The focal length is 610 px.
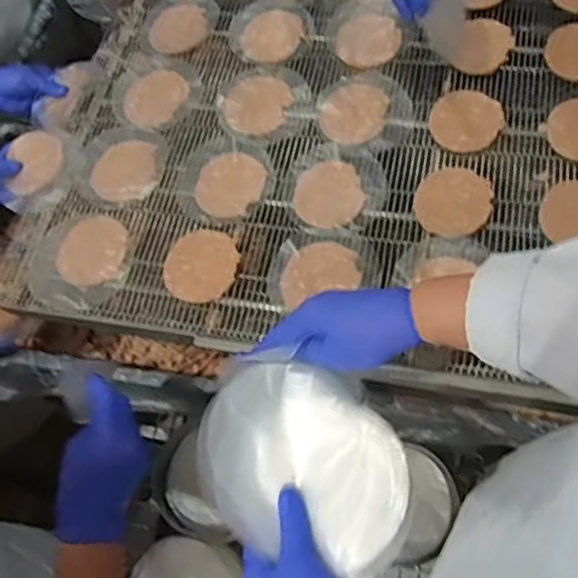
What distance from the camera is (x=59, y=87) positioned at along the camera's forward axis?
2.894 ft

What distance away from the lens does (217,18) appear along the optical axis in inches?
33.28

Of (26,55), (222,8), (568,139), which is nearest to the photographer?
(568,139)

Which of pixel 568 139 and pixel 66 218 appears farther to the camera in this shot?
pixel 66 218

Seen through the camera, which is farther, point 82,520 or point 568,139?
point 568,139

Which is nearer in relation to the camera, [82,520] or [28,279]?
[82,520]

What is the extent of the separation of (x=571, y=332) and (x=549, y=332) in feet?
0.04

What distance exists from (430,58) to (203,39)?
1.040ft

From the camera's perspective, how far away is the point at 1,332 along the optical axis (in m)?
0.81

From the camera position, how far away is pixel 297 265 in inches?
26.77

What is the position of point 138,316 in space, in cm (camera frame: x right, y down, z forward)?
(-16.7, 3.0, 69.9)

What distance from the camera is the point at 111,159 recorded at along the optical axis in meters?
0.77

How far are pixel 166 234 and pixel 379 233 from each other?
255 millimetres

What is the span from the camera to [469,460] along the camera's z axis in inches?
32.95

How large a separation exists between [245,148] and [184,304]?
8.09 inches

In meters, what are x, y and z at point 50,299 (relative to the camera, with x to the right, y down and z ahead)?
(-0.269, 0.011, 0.715)

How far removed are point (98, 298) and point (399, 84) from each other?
444 millimetres

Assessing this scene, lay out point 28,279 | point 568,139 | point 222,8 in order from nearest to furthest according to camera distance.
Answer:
point 568,139 → point 28,279 → point 222,8

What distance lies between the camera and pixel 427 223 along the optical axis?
671 mm

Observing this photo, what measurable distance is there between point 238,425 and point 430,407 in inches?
12.87

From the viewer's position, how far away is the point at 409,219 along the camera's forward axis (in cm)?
68.2

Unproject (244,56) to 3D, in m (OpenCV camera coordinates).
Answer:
(-0.061, -0.317, 0.815)

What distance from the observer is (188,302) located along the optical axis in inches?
27.14
